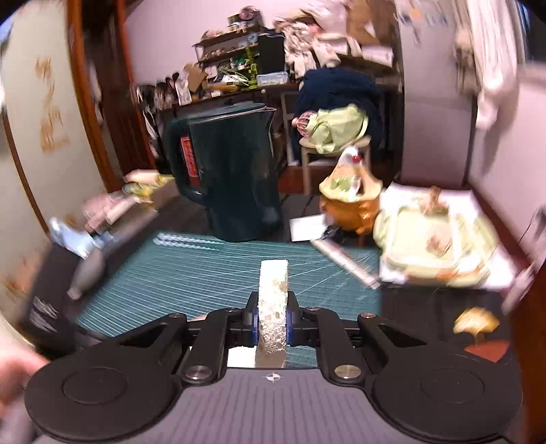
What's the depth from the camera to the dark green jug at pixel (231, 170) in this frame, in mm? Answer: It's 399mm away.
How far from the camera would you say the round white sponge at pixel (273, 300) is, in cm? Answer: It's roughly 11.3cm from the lens.
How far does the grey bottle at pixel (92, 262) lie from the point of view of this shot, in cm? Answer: Estimated at 37.7cm.
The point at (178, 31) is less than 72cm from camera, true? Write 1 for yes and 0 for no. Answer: 0
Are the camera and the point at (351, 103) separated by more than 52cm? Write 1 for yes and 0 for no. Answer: 1
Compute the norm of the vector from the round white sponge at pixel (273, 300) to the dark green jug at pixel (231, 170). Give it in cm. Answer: That's roughly 32.5cm.
